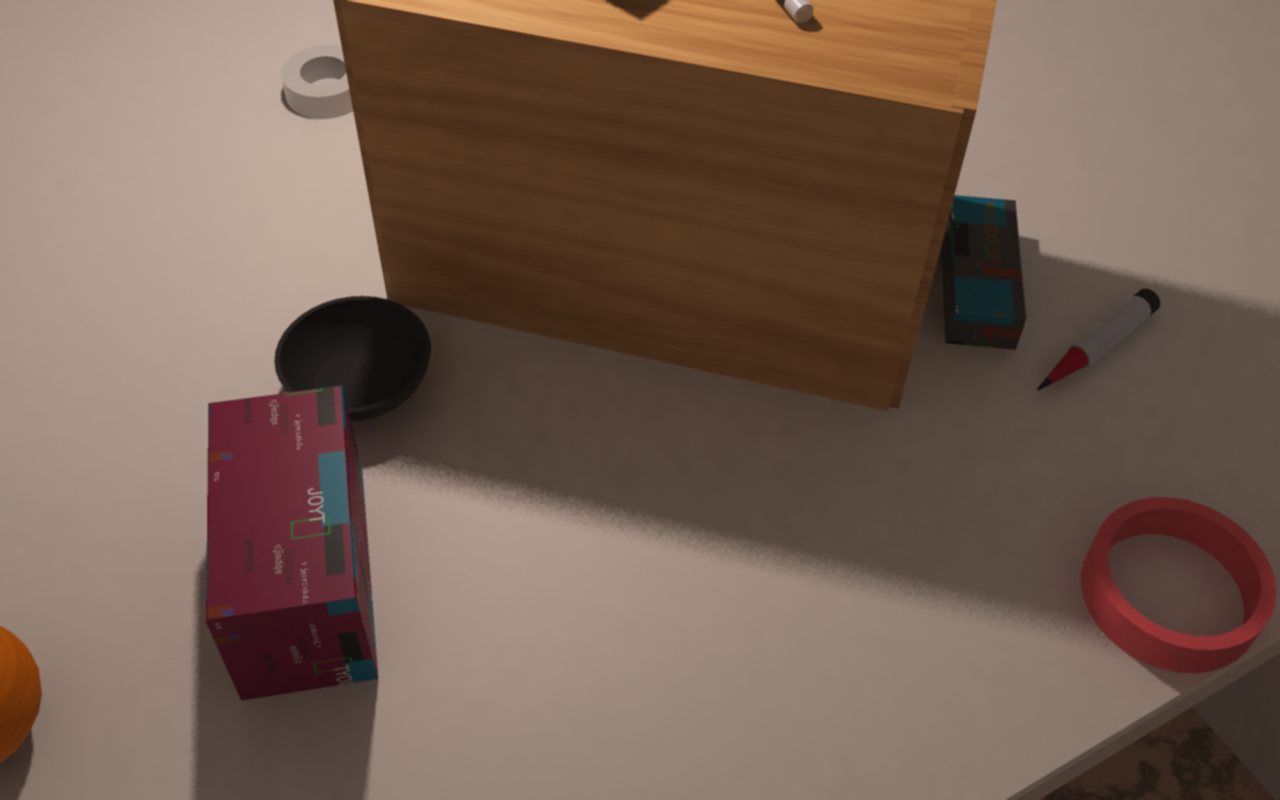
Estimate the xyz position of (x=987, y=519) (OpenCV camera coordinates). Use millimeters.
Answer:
(188, 65, 746)

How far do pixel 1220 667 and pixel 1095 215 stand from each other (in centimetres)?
33.0

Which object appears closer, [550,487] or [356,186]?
[550,487]

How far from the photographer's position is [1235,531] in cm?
71.5

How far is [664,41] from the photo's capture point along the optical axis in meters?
0.66

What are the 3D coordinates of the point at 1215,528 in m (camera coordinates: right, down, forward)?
(0.301, 0.067, 0.721)

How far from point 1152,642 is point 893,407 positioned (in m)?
0.20

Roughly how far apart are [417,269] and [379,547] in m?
0.17

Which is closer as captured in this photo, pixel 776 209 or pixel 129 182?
pixel 776 209

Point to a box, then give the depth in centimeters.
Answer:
(983, 274), 82.3 centimeters

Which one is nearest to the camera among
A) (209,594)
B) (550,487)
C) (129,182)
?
(209,594)

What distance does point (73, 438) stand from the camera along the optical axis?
2.527ft

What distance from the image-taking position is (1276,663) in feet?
4.76

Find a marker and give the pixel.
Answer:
(1105, 335)

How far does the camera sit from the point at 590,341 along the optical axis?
0.82 m

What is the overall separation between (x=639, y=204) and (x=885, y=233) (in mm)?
129

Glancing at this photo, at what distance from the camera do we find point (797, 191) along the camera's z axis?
686mm

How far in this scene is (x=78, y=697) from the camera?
671 mm

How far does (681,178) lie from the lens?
700 mm
